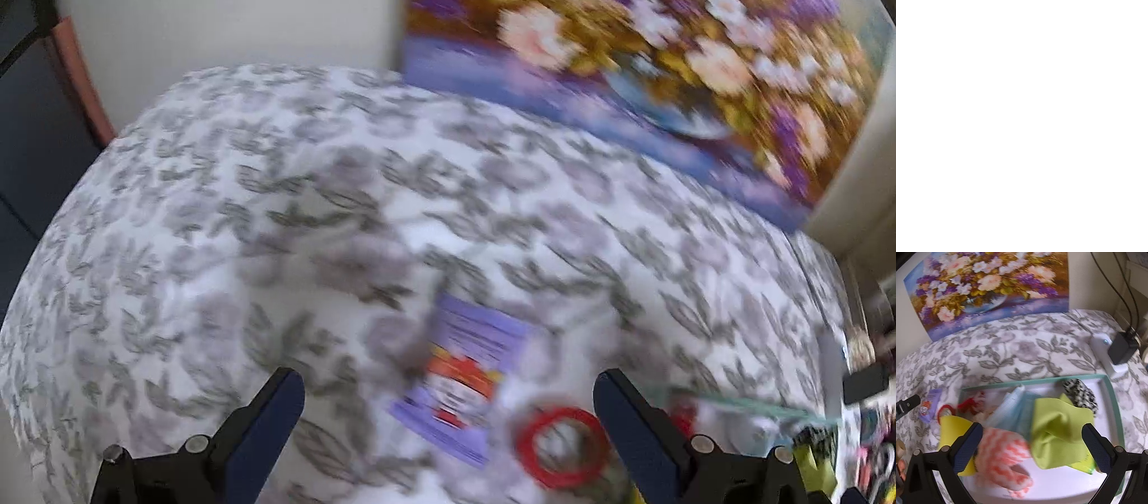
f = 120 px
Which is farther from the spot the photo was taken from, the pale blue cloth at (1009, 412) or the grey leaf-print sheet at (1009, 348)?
The grey leaf-print sheet.

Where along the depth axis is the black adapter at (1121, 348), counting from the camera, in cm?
15.9 centimeters.

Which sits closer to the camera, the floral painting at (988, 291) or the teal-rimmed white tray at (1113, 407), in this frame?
The teal-rimmed white tray.

